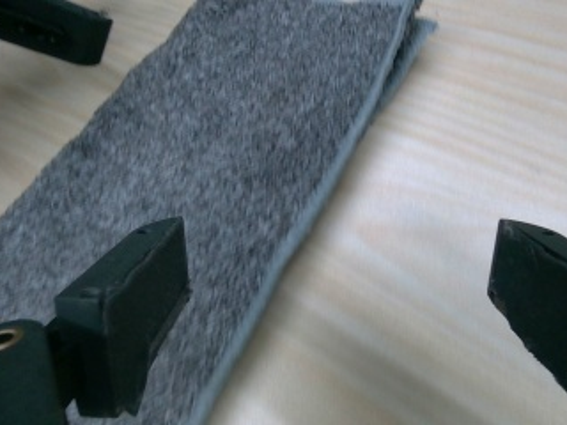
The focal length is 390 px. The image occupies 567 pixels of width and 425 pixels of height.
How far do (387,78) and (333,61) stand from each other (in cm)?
2.7

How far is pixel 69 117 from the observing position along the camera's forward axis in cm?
22.1

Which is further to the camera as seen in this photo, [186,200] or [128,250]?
[186,200]

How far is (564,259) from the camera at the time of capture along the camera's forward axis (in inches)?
2.77

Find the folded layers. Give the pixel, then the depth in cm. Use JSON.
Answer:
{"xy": [312, 160], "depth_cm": 16.4}

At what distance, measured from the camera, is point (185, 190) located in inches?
6.85

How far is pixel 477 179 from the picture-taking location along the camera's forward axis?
15.6 centimetres

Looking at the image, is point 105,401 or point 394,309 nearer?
point 105,401

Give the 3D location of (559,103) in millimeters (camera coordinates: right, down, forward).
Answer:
(122, -48, 163)

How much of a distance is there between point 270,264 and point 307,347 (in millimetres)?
34

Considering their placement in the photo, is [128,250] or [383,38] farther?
[383,38]

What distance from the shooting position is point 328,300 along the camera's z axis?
0.15 meters

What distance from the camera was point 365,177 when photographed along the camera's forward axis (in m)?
0.17

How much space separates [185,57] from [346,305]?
0.15 m

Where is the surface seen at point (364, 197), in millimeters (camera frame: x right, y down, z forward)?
(34, -6, 163)

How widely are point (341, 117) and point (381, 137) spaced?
0.84 inches

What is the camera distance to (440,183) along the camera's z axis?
158mm

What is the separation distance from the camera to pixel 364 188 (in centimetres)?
16.5
